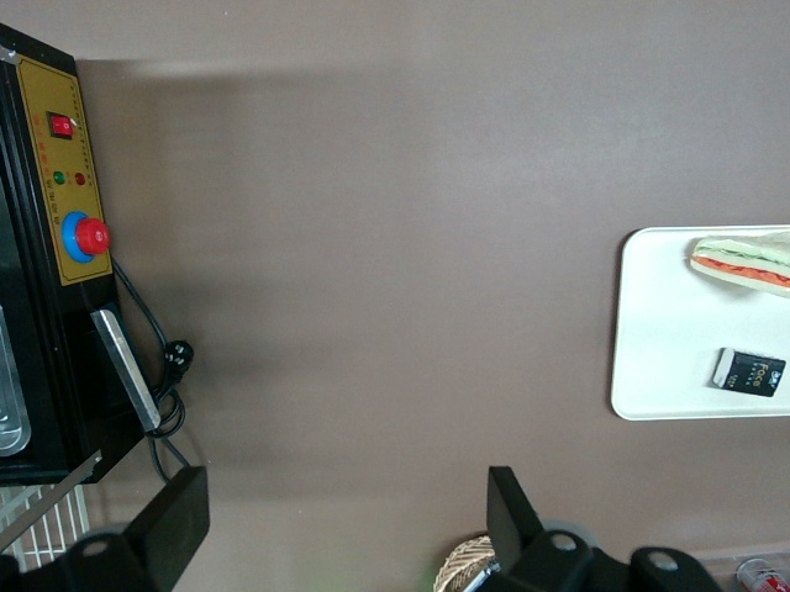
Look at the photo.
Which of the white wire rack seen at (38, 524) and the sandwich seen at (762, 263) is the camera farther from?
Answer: white wire rack
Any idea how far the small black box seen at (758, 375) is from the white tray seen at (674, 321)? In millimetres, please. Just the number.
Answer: 121
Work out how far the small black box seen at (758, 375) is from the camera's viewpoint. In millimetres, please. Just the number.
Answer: 604
